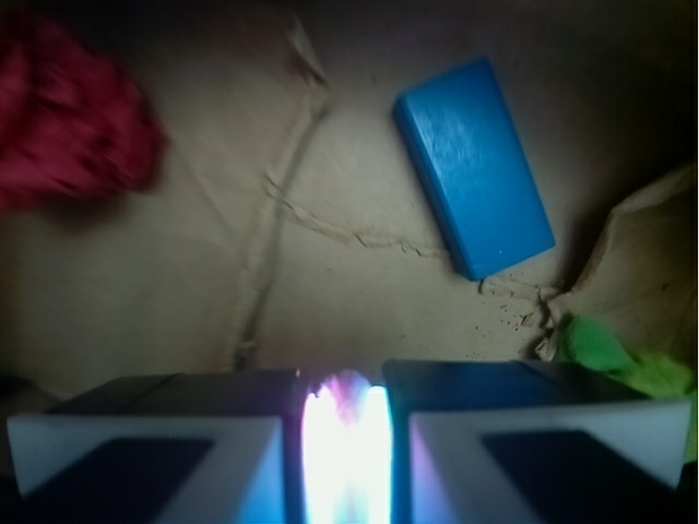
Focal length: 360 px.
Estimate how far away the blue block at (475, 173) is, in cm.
10.0
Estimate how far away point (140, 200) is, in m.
0.115
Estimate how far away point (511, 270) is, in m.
0.117
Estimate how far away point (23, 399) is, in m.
0.117
